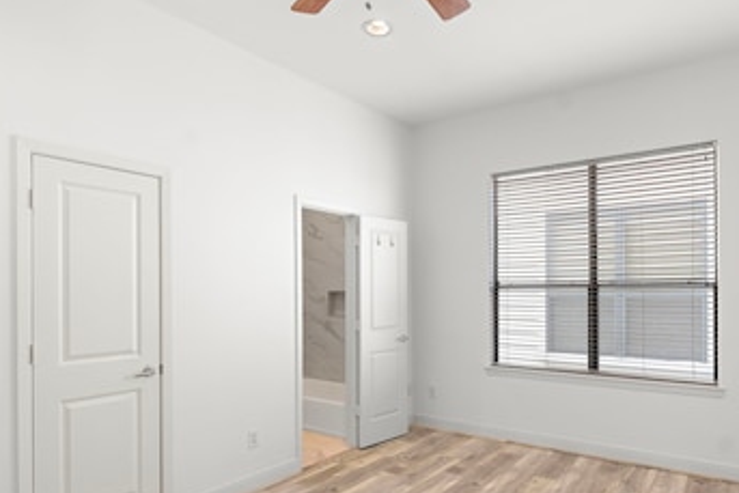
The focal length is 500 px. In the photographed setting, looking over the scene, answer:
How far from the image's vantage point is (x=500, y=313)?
4.54 metres

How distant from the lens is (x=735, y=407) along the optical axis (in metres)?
3.14

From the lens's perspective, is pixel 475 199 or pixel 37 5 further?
pixel 475 199

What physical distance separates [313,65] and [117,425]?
276 cm

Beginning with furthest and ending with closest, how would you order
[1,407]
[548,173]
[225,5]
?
1. [548,173]
2. [225,5]
3. [1,407]

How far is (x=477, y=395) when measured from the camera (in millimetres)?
4489

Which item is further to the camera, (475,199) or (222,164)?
(475,199)

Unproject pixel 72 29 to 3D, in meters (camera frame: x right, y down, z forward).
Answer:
(-1.49, -1.09, 2.94)

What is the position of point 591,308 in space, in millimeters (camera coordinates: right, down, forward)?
(1910, 547, 3967)

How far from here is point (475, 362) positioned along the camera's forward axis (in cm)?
454

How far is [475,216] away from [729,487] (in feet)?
9.76

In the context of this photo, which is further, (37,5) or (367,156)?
(367,156)

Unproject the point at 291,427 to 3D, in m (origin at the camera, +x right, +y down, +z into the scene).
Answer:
(-0.56, 1.40, 3.71)

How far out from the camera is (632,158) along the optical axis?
3.86m

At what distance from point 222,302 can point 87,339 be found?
834 millimetres

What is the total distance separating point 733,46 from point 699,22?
52 centimetres

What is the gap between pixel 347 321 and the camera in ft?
14.7

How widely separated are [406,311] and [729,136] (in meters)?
2.97

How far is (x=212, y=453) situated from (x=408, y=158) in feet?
10.8

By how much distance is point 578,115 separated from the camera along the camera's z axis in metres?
4.13

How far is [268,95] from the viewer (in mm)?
3875

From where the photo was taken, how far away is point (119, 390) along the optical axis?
288 centimetres

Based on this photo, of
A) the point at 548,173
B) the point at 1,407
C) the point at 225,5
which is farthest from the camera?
the point at 548,173
